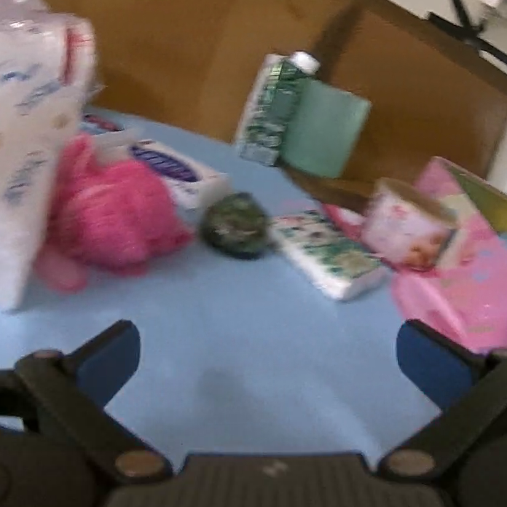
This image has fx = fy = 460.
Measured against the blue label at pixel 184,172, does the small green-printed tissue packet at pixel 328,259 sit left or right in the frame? Right
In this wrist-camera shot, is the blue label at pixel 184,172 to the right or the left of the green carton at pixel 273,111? Left
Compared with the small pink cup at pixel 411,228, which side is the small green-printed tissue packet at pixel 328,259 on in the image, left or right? Left
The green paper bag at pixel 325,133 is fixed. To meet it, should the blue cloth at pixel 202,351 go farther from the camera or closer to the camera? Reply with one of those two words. Farther
